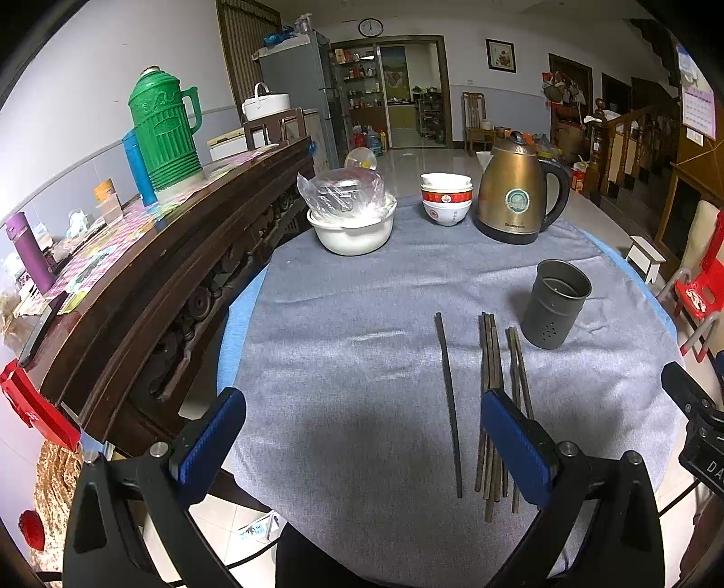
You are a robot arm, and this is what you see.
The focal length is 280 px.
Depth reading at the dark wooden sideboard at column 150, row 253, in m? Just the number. 0.296
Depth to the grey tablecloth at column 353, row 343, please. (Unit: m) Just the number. 0.388
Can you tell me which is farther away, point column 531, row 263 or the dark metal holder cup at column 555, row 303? point column 531, row 263
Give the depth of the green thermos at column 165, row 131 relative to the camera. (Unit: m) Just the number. 0.380
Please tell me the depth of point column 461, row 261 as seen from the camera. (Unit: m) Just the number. 0.504
